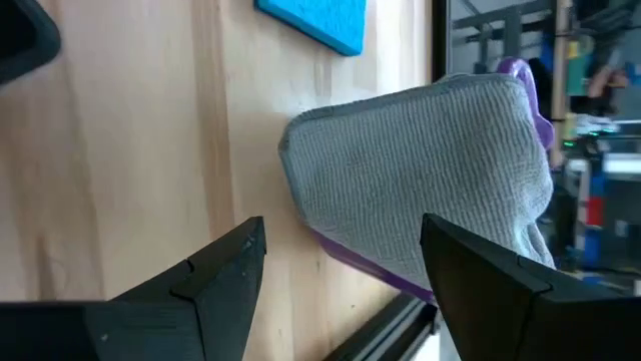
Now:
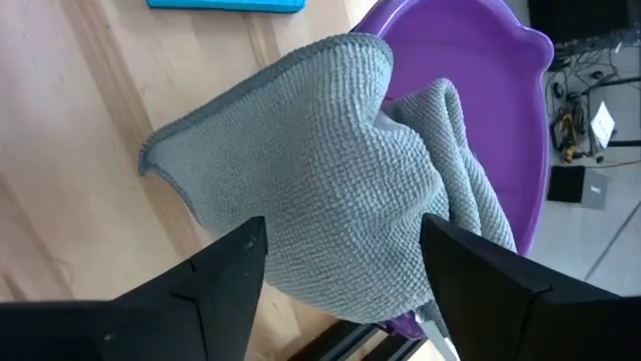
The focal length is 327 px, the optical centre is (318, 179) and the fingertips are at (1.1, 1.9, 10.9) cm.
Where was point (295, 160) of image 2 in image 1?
[468, 160]
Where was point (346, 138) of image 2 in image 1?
[526, 147]
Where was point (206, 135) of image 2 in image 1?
[352, 127]
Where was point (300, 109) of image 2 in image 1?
[476, 120]
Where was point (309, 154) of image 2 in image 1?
[489, 155]
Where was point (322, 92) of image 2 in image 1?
[503, 110]
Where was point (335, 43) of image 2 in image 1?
[503, 79]
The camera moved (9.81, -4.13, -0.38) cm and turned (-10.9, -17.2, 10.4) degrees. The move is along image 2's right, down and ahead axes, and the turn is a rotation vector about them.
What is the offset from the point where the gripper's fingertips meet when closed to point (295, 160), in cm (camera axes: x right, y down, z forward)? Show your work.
Same point in image 1: (468, 160)
Lens distortion: small
With the camera's turn undone = (468, 160) rotated by (10.9, 17.2, -10.4) degrees = (607, 39)
Parallax in x = 607 − 295 = 312 px
Pixels from centre = 607 − 318 = 289 px
Depth = (focal length × move right − pixels from centre × move ahead) / parallax = (327 × 9.81 − 289 × (-0.38)) / 312 = (3207.87 − (-109.82)) / 312 = 3317.69 / 312 = 10.6 cm
Right of the camera = (x − centre x) × depth / focal length = (295 − 318) × 10.6 / 327 = -0.7 cm
Down from the camera = (y − centre y) × depth / focal length = (160 − 179) × 10.6 / 327 = -0.6 cm
From the fingertips = (right, down, depth) − fingertips = (-0.7, -0.6, 10.6) − (1.1, 1.9, 10.9) = (-1.8, -2.5, -0.3) cm
Between the fingers? no
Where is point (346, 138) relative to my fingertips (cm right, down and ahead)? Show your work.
Same point in image 1: (526, 147)
Lens distortion: small
With the camera's turn undone = (526, 147) rotated by (10.9, 17.2, -10.4) degrees = (702, -2)
Parallax in x = 702 − 346 = 356 px
Pixels from centre = 702 − 318 = 384 px
Depth = (focal length × move right − pixels from centre × move ahead) / parallax = (327 × 9.81 − 384 × (-0.38)) / 356 = (3207.87 − (-145.92)) / 356 = 3353.79 / 356 = 9.4 cm
Right of the camera = (x − centre x) × depth / focal length = (346 − 318) × 9.4 / 327 = 0.8 cm
Down from the camera = (y − centre y) × depth / focal length = (138 − 179) × 9.4 / 327 = -1.2 cm
From the fingertips = (right, down, depth) − fingertips = (0.8, -1.2, 9.4) − (1.1, 1.9, 10.9) = (-0.3, -3.1, -1.5) cm
Between the fingers? no
